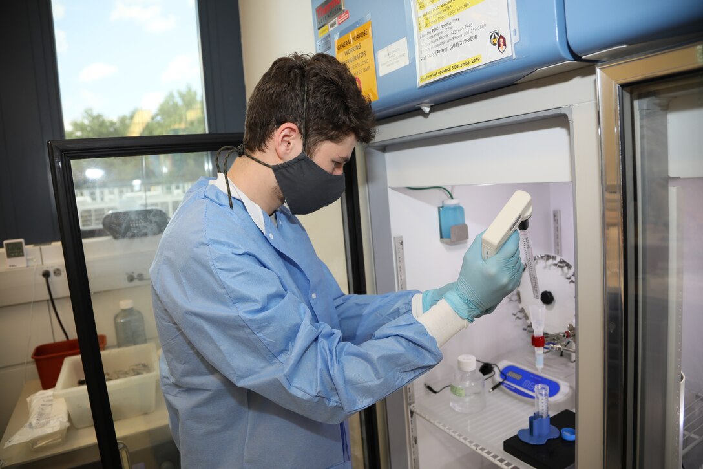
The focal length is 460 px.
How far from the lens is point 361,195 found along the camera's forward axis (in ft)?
4.77

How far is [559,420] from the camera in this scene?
1.34m

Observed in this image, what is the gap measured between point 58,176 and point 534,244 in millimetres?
1502

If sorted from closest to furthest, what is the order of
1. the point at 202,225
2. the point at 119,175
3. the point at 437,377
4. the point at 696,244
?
the point at 696,244 < the point at 202,225 < the point at 119,175 < the point at 437,377

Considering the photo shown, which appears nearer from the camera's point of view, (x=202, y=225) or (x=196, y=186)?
(x=202, y=225)

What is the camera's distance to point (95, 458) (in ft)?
5.00

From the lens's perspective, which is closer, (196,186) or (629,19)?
(629,19)

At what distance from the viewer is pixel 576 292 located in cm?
81

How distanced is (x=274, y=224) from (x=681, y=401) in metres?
0.87

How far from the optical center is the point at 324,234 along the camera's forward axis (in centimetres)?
156

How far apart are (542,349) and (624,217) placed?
768 millimetres

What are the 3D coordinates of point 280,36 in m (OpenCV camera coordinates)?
(-0.25, -0.69, 1.59)

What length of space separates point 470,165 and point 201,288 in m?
0.64

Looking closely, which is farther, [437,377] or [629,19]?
[437,377]

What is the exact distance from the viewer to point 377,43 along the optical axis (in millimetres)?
1050

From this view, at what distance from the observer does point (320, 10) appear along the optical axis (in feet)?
4.14

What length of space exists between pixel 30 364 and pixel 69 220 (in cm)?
130

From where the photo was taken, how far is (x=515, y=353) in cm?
179

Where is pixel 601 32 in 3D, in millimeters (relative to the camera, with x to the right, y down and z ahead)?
(347, -281, 637)

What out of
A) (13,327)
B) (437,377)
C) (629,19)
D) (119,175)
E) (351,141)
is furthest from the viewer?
(13,327)

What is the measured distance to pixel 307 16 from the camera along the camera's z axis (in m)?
1.46

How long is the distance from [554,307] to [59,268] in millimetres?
1971

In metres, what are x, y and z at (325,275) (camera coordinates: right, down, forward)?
(-0.07, 0.11, 1.26)
